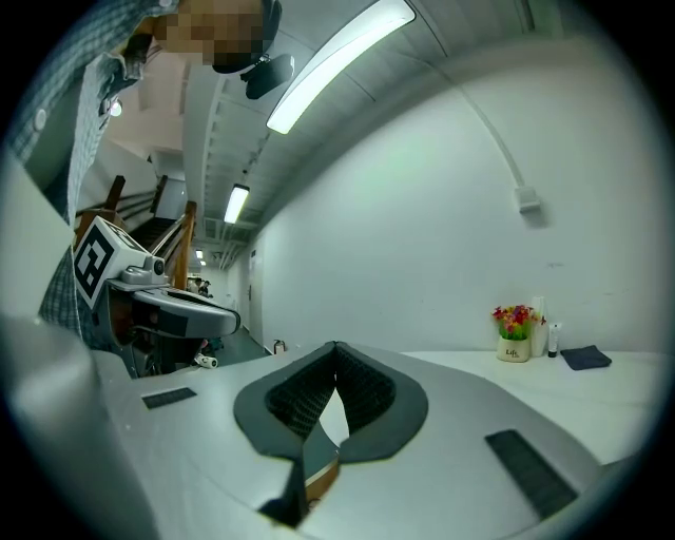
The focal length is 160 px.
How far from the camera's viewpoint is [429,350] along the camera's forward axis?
24.59 inches

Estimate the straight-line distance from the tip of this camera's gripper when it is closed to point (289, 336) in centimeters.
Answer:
179.4

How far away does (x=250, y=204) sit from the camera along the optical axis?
8.382 ft

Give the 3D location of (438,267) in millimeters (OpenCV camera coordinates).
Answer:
(441, 4, 642)

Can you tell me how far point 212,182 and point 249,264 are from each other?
1.927 m

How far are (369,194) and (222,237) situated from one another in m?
4.063

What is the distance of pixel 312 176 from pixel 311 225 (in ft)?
1.837

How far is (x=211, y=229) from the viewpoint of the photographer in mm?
3057

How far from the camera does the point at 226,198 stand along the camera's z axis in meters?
2.248

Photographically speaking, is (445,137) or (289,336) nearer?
(445,137)

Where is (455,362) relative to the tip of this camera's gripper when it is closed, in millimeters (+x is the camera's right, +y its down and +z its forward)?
(422, 290, 338)

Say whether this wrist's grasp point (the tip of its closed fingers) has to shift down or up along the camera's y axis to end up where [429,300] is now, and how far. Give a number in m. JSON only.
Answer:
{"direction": "down", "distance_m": 0.099}

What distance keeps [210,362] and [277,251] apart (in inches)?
58.47

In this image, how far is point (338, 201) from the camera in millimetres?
1191

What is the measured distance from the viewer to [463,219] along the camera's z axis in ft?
1.844

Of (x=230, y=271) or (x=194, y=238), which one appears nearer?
(x=194, y=238)

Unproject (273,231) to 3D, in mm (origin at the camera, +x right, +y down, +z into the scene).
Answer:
(-971, -523, 2257)

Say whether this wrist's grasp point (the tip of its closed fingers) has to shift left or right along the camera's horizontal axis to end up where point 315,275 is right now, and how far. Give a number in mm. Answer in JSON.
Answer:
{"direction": "left", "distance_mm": 187}

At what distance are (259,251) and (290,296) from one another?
59.20 inches

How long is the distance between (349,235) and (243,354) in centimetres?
249.3

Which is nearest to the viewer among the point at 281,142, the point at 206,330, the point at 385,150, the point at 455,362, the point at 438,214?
the point at 206,330

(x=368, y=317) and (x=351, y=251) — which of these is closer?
(x=368, y=317)

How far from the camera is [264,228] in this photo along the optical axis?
265.1 centimetres

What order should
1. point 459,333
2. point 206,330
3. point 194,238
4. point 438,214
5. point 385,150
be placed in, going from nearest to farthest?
point 206,330
point 459,333
point 438,214
point 385,150
point 194,238

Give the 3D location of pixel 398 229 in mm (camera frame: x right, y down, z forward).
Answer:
(314, -197, 805)

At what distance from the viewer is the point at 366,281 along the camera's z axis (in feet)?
3.086

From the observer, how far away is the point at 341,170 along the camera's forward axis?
119.1 cm
